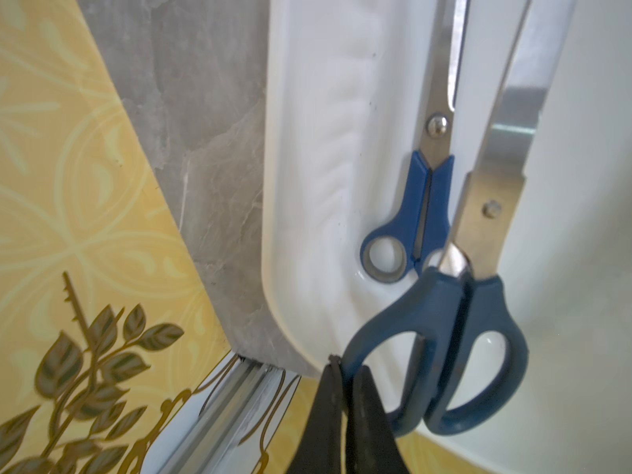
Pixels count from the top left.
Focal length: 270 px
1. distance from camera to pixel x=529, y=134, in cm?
6.3 cm
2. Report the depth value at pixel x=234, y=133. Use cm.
17.9 cm
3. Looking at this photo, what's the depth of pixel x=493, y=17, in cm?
9.3 cm
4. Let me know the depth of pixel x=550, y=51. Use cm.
5.8 cm
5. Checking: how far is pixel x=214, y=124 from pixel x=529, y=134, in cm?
17.9 cm
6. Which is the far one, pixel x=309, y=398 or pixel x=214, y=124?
pixel x=309, y=398
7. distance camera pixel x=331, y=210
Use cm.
16.9 cm
